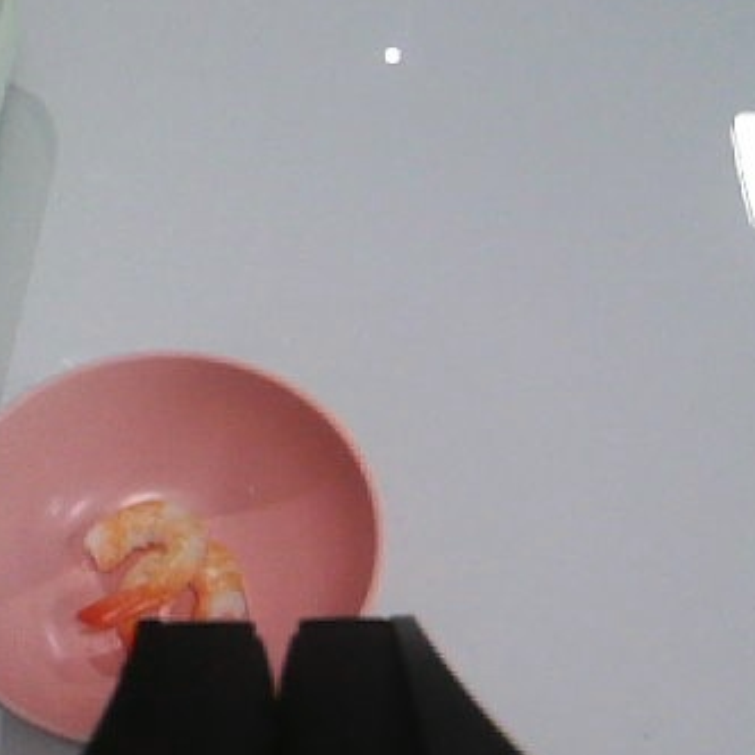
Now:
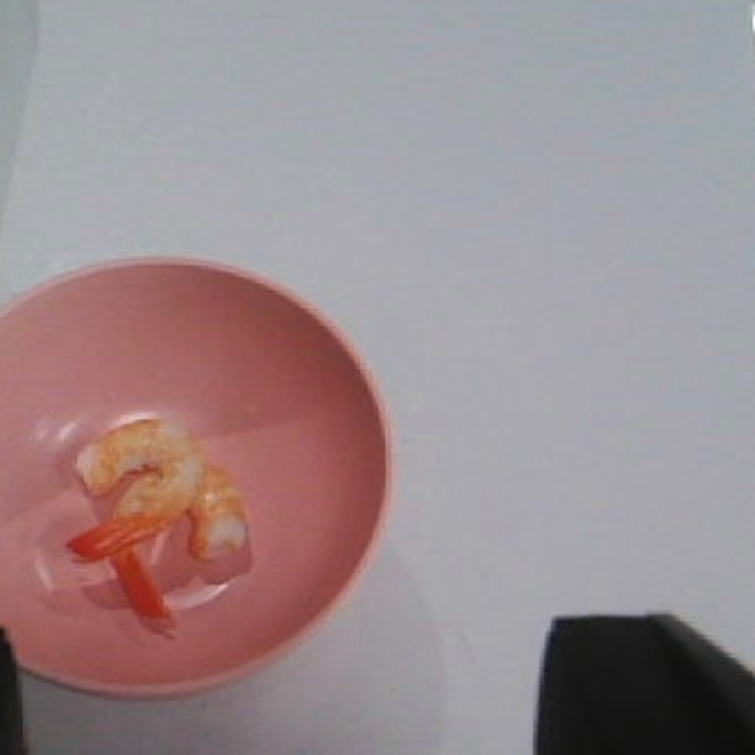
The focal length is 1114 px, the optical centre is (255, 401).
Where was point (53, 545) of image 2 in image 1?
[64, 616]
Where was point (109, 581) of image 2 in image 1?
[115, 650]
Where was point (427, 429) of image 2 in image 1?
[415, 512]
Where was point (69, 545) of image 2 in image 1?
[78, 615]
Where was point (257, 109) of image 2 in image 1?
[256, 219]
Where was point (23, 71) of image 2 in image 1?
[40, 184]
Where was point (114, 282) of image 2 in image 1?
[124, 372]
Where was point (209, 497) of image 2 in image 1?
[211, 572]
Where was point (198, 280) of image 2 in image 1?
[202, 370]
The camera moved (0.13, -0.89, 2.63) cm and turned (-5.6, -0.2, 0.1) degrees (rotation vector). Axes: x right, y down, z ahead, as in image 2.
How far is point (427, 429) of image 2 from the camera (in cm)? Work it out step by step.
In image 1: (415, 512)
Lens distortion: small
Corrected for the turn = (415, 512) rotated by (5.6, 0.2, -0.1) degrees = (418, 403)
Shift in y = 403 - 429 = -26 px
Pixels from centre = 403 - 401 = 2 px
Depth = (focal length * move down - pixels from centre * move ahead) / shift = (1114 * (-0.89) - 2 * 2.63) / (-26) = (-991.46 - 5.26) / (-26) = -996.72 / (-26) = 38.3 cm
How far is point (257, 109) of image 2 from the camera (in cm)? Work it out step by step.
In image 1: (256, 219)
Lens distortion: small
Corrected for the turn = (256, 219) rotated by (5.6, 0.2, -0.1) degrees = (260, 105)
Shift in y = 105 - 109 = -4 px, too small to triangulate
Depth ~ 45.7 cm
